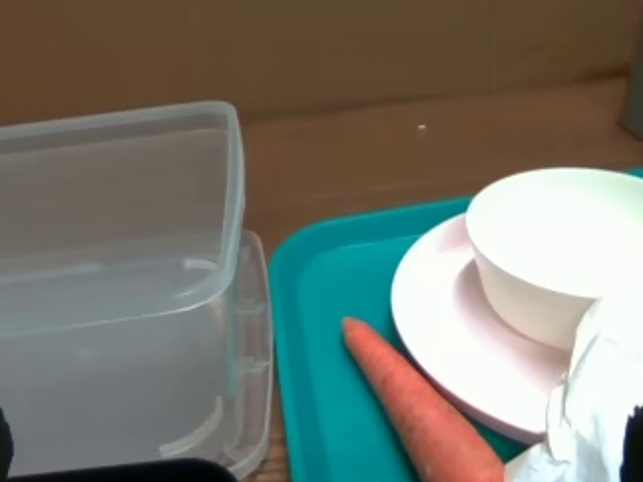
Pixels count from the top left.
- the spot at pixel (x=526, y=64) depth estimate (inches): 23
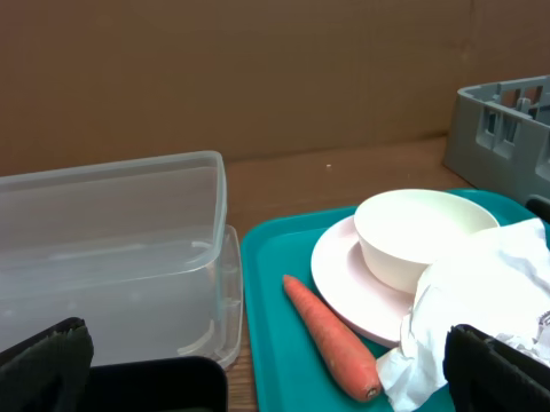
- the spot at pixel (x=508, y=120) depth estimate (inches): 16
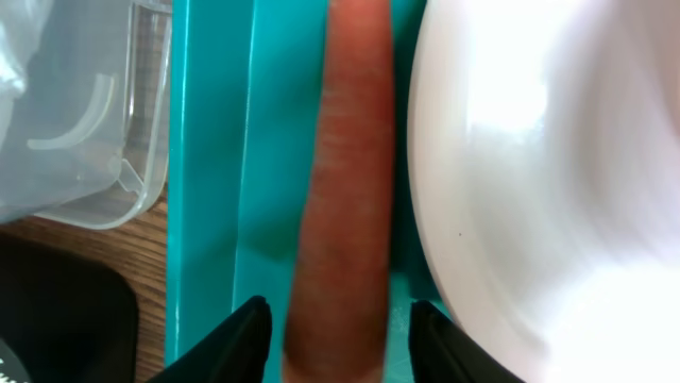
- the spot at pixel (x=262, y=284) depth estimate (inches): 5
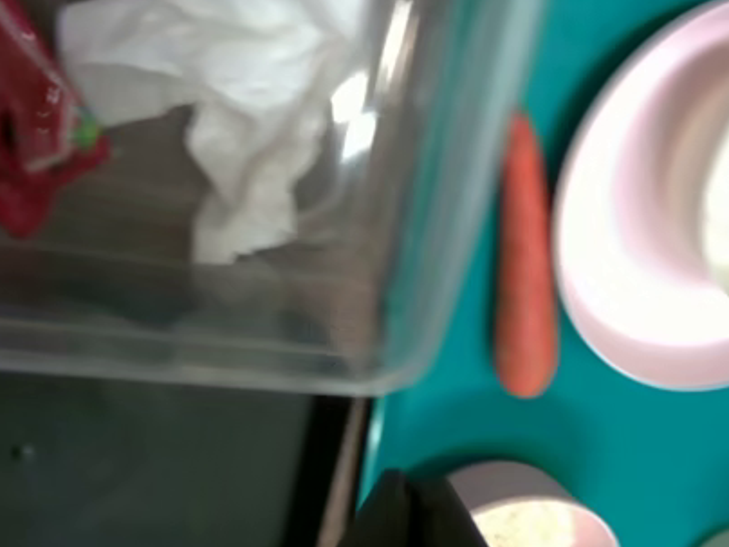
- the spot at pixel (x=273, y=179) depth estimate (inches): 8
